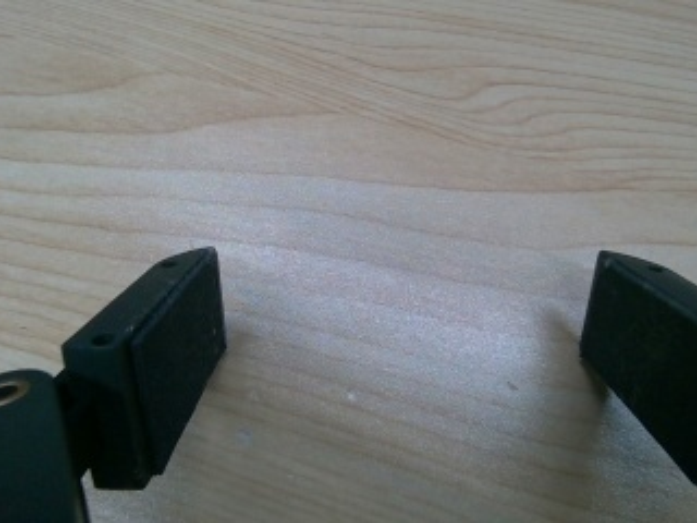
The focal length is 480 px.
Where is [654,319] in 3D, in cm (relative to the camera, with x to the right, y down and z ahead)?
(4.7, 0.9, 7.0)

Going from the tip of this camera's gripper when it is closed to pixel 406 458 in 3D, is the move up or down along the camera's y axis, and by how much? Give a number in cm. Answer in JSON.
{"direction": "down", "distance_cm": 3.2}

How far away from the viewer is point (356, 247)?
4.47 inches

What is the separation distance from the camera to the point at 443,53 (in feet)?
0.47

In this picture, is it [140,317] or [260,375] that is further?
[260,375]

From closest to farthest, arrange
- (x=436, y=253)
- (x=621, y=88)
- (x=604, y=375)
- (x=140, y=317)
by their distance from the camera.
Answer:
(x=140, y=317) < (x=604, y=375) < (x=436, y=253) < (x=621, y=88)

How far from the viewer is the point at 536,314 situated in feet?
0.34

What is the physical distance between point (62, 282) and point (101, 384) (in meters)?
0.07

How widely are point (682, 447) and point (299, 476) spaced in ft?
0.21

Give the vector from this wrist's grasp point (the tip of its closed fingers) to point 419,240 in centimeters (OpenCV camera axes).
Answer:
(0.4, -1.1, 0.2)

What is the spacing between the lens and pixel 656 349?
0.228 feet

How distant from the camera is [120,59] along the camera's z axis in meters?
0.14

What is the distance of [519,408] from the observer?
0.10m

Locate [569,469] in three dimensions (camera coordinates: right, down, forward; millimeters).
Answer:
(43, 41, 91)

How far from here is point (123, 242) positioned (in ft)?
0.38

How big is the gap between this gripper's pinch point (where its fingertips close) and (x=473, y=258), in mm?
18

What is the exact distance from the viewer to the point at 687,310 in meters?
0.06

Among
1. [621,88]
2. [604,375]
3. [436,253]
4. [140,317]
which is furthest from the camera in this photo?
[621,88]

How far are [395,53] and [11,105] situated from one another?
11.2 centimetres

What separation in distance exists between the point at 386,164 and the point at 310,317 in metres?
0.05

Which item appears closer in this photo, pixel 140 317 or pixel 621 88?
pixel 140 317

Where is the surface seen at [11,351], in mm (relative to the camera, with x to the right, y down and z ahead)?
(-73, 20, 105)

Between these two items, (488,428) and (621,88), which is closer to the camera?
(488,428)

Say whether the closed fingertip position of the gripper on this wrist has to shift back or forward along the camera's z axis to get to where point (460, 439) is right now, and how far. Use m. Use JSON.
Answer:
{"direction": "back", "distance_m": 0.018}

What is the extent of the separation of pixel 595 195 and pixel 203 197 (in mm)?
100

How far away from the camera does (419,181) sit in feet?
0.40

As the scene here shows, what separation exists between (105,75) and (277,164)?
63mm
